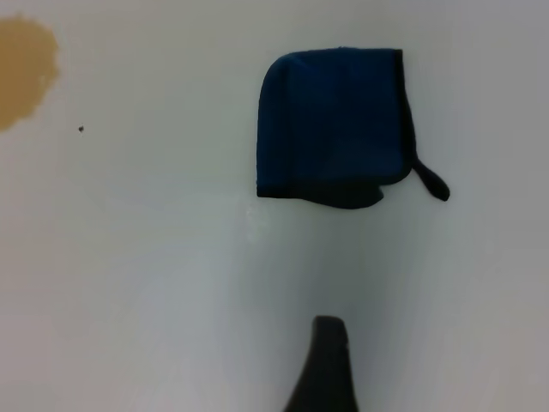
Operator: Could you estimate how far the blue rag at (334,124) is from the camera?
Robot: ~16.5 in
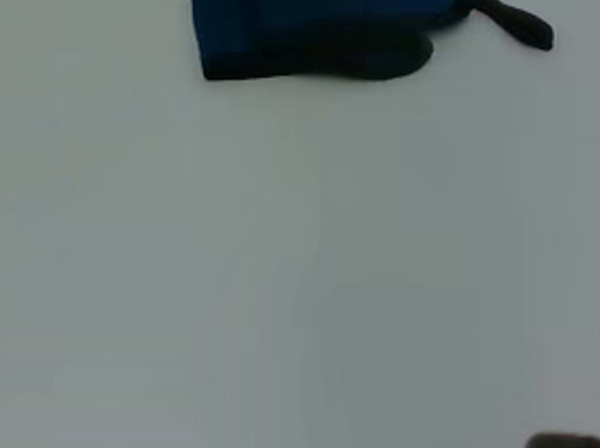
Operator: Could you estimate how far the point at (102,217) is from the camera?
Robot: ~21.2 in
